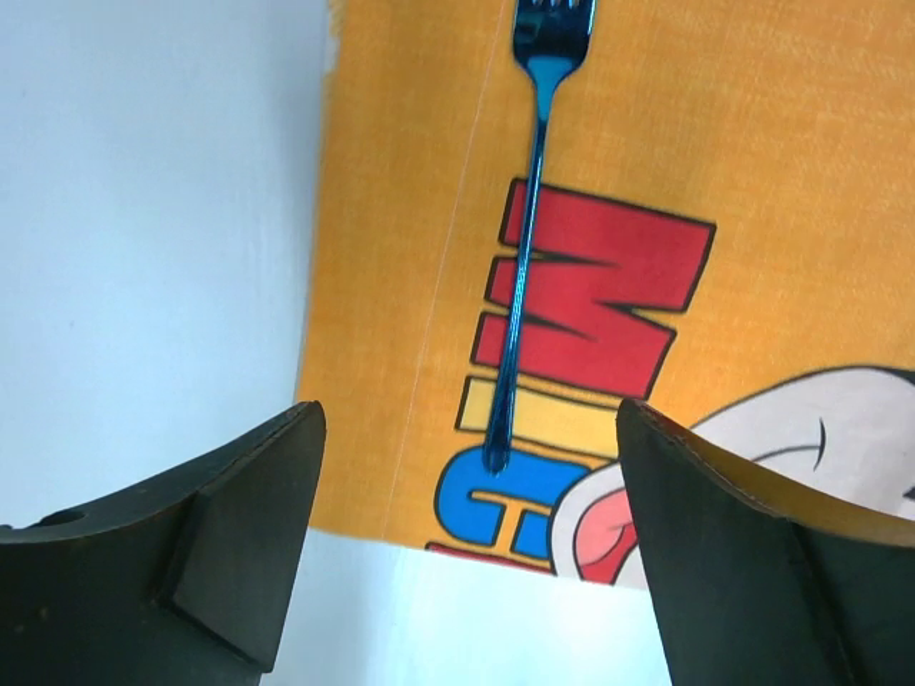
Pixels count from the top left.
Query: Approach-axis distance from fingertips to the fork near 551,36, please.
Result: Roughly 10.1 centimeters.
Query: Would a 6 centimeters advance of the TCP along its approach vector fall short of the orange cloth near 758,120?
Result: Yes.
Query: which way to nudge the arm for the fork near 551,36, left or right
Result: Right, no doubt.
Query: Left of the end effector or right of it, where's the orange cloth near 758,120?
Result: It's right for the orange cloth near 758,120.
